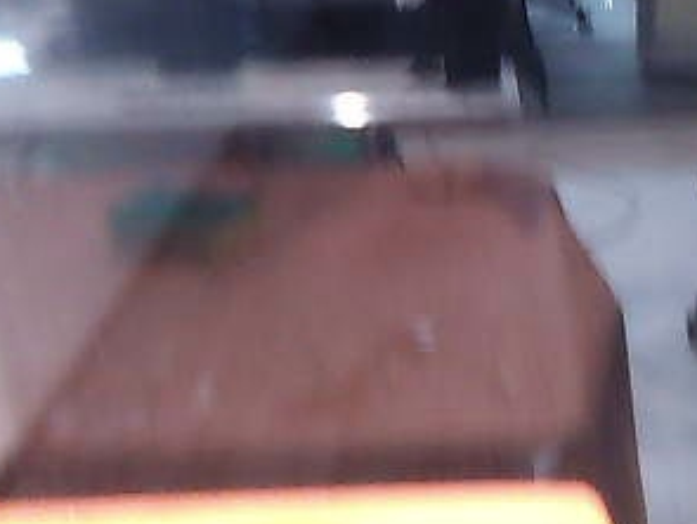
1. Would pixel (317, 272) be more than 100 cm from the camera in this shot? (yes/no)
no
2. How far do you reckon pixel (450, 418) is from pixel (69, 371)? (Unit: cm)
24.7
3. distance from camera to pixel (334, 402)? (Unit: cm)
63.7
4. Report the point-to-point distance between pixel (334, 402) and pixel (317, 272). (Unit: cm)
19.7
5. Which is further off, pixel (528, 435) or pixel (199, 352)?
pixel (199, 352)
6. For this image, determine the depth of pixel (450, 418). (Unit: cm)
60.9
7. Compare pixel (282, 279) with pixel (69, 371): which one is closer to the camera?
pixel (69, 371)
